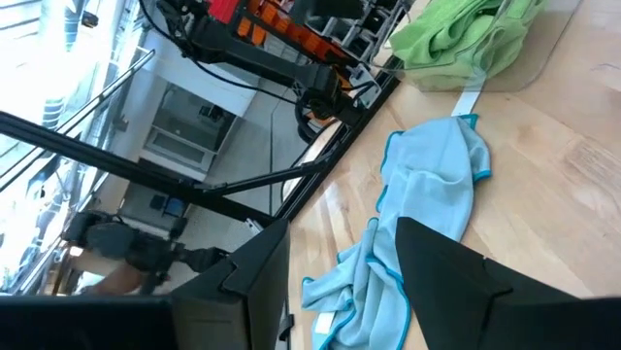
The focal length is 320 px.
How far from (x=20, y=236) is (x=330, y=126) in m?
5.086

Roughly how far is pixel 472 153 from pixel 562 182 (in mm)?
103

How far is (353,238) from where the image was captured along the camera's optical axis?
0.565m

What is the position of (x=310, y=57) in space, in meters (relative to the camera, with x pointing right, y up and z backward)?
(-0.009, 0.942, -2.473)

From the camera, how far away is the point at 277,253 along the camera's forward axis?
0.081m

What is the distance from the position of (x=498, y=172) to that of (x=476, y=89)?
0.144 m

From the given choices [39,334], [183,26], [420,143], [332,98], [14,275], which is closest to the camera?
[39,334]

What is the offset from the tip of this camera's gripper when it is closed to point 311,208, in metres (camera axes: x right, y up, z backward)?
(-0.008, -0.059, -0.659)

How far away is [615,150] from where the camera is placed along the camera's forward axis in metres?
0.277

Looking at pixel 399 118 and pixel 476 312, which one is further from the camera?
pixel 399 118

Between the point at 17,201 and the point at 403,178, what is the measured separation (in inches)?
203.11

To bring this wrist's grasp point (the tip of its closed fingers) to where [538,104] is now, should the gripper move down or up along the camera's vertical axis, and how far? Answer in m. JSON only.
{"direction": "up", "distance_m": 0.102}

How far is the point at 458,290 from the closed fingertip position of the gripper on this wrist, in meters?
0.047

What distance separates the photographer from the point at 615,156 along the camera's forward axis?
0.275 m

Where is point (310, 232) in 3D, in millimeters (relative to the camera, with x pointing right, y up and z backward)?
(-2, -129, -722)

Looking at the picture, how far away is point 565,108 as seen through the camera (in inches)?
12.96

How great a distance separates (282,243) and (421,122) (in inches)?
19.72

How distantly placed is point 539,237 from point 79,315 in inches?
14.47

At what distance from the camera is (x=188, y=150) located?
533.6cm

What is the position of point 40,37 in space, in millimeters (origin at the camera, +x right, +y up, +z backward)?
(-3046, 1567, -3481)

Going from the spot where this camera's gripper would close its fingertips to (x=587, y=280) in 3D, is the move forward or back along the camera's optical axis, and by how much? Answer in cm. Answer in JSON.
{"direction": "forward", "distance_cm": 14.9}

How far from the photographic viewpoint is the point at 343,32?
6.920 ft

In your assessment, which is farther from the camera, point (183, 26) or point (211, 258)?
point (211, 258)

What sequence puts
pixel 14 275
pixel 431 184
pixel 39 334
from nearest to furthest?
pixel 39 334 < pixel 431 184 < pixel 14 275

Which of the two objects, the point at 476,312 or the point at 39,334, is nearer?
the point at 39,334

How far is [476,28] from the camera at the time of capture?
38.5 centimetres

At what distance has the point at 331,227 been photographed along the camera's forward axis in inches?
25.65
